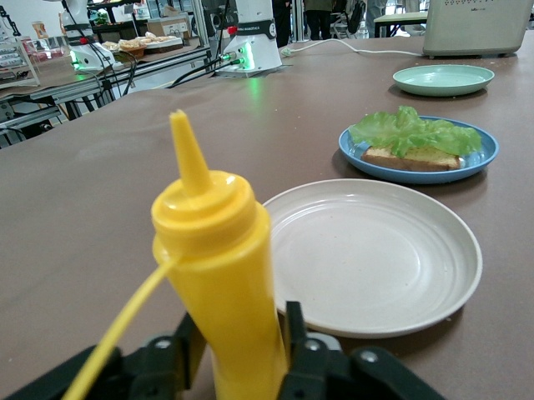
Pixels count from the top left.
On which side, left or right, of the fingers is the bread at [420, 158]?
Right, that's it.
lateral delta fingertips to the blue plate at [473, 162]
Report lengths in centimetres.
Best guess: 25.7 centimetres right.
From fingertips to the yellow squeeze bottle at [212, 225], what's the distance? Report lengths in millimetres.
My estimate: 87 millimetres.
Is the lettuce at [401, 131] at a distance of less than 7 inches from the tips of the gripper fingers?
Nope.
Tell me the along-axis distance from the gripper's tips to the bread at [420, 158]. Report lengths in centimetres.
Approximately 24.5 centimetres.
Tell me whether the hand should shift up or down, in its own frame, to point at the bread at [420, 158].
It's up in the gripper's frame.
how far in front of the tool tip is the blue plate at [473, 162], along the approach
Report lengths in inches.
Estimated 8.9 inches.
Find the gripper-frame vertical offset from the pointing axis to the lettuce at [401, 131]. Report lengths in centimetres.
Move 12.3 centimetres up.
